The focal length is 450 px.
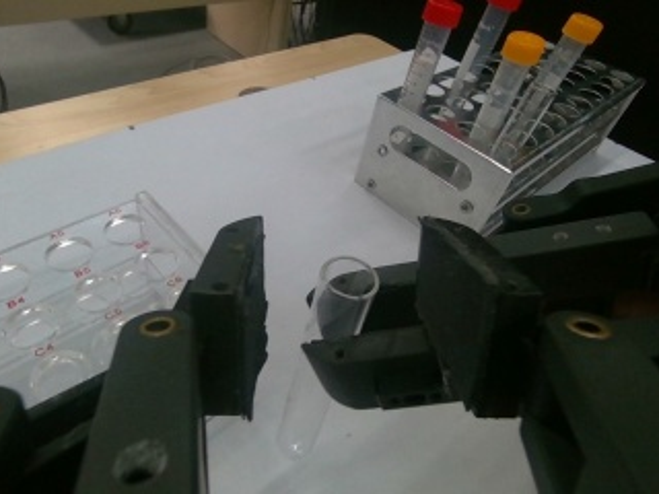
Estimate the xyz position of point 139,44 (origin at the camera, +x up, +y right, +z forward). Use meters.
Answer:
(0.941, -0.883, 2.002)

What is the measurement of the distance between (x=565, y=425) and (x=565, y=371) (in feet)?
0.038

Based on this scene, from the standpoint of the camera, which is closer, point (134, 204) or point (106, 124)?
point (134, 204)

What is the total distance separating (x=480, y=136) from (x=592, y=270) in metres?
0.171

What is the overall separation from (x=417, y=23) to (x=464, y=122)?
1.062 meters

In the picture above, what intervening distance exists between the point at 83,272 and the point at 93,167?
0.582 ft

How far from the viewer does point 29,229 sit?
0.260m

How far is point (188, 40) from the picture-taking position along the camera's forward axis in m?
2.111

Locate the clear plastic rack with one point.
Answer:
(15,318)

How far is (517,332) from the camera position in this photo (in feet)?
0.242

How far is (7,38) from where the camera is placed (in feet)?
6.015

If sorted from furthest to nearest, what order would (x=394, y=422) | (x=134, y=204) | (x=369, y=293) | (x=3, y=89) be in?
(x=3, y=89) → (x=394, y=422) → (x=134, y=204) → (x=369, y=293)

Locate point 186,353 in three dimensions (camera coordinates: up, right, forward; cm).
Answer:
(-1.7, -2.2, 6.8)

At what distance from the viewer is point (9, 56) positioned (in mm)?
1728

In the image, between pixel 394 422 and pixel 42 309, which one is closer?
pixel 42 309

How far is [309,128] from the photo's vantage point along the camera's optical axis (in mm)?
395

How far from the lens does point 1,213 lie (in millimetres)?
264

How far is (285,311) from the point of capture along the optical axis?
0.254 metres
